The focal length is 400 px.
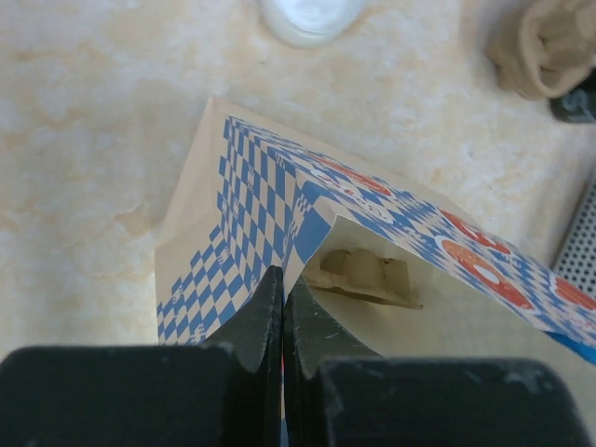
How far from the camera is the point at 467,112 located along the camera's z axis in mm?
507

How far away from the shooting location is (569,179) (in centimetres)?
58.4

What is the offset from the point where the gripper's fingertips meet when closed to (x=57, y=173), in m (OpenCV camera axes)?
(-0.212, -0.064, 0.204)

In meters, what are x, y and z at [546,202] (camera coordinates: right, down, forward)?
(0.348, -0.029, 0.572)

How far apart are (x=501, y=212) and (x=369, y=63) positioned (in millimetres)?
269

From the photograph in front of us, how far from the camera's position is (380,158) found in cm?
47.0

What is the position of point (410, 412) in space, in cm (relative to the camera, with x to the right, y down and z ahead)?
(0.8, 1.4, 3.0)

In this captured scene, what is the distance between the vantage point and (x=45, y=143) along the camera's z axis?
34.7 cm

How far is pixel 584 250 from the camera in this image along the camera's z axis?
53.5cm

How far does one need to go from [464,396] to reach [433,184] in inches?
19.56

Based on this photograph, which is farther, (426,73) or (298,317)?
(426,73)

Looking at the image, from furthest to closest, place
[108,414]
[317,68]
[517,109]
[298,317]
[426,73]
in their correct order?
[517,109] > [426,73] > [317,68] > [298,317] > [108,414]

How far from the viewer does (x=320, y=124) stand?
1.439 feet

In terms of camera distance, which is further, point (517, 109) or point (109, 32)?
point (517, 109)

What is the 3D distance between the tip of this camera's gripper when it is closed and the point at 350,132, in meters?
0.333

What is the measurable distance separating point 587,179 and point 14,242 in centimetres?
72.4

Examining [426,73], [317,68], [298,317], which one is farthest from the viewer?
[426,73]

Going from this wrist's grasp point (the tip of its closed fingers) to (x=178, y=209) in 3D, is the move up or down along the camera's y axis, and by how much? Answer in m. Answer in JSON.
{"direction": "up", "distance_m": 0.033}

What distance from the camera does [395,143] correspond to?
474mm

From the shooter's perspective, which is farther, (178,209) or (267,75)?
(267,75)

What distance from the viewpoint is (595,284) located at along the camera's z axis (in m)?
0.491

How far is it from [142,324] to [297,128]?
256 millimetres

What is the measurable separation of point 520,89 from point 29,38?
19.96 inches

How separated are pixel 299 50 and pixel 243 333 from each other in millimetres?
395

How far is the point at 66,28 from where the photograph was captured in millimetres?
343

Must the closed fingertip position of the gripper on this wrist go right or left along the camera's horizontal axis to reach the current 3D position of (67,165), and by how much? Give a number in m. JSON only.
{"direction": "left", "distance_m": 0.204}

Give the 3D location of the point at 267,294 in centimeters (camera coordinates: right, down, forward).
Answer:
(-0.8, 1.9, 11.0)
